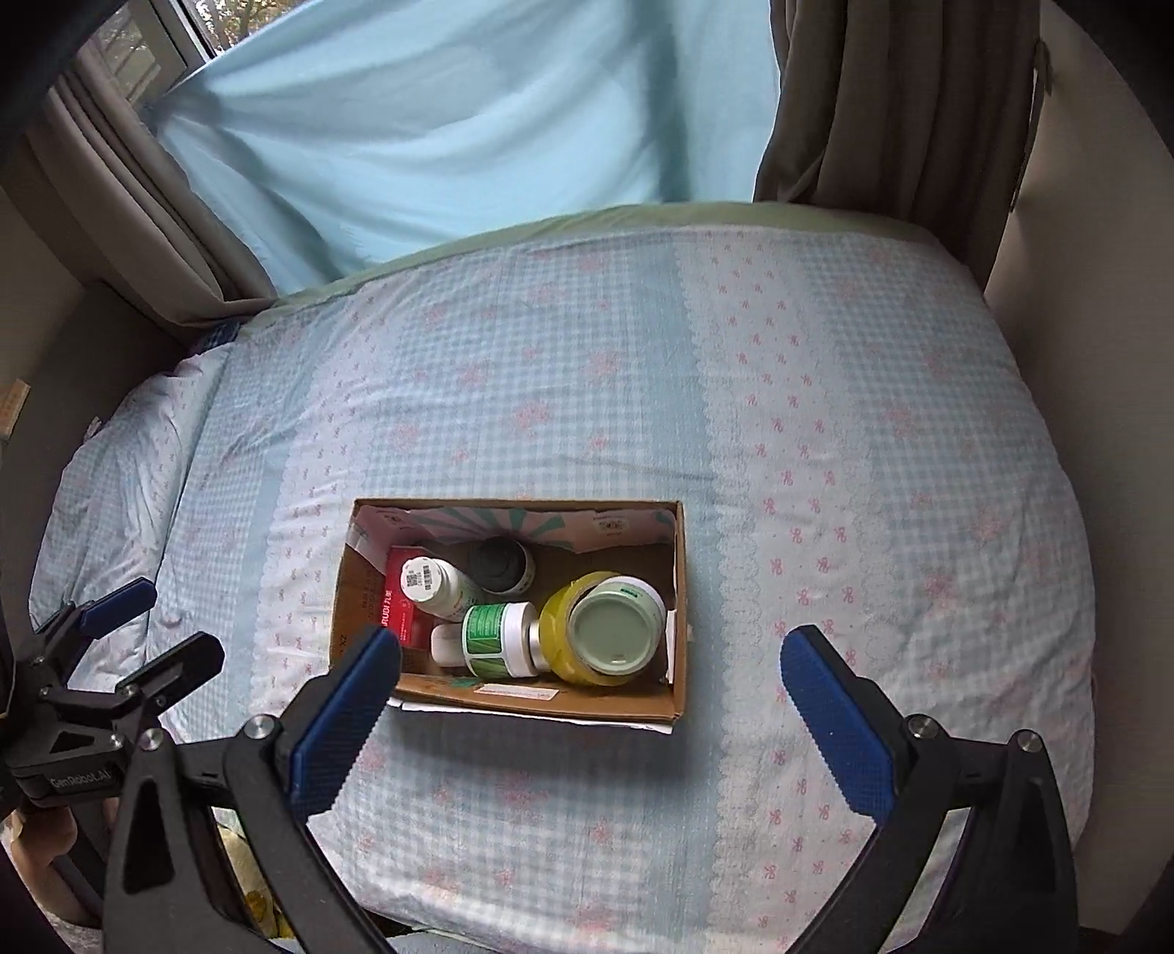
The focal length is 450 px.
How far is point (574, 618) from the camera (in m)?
0.328
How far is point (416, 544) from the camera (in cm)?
47.2
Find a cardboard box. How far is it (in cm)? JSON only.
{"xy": [633, 538], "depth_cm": 41.0}
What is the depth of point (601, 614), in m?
0.325
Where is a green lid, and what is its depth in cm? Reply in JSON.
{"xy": [613, 630], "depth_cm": 32.2}
